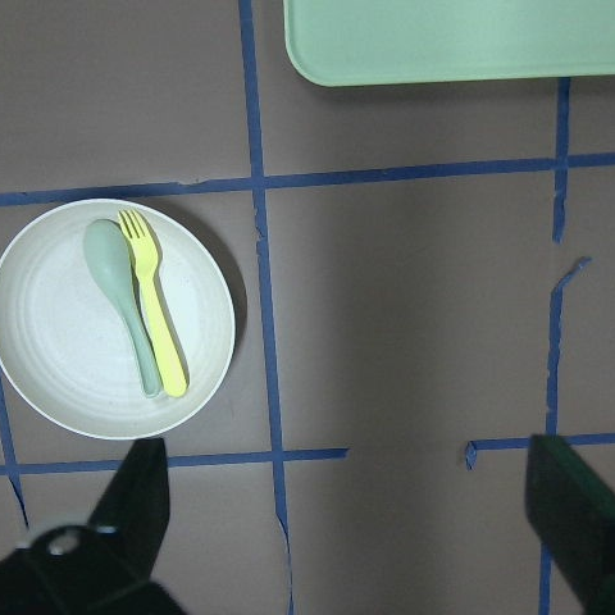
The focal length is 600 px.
Query: Give the straight-line distance between the yellow fork at (133, 227) and the tool tip. Use cm.
Result: 36.1
Query: how far in front of the tool tip is the plate at (63, 345), along the approach
Use cm.
Result: 34.1
Query: What lateral offset separates the plate at (63, 345) from the gripper's fingertips? Use cm. Count right as positive.
Result: -22.4
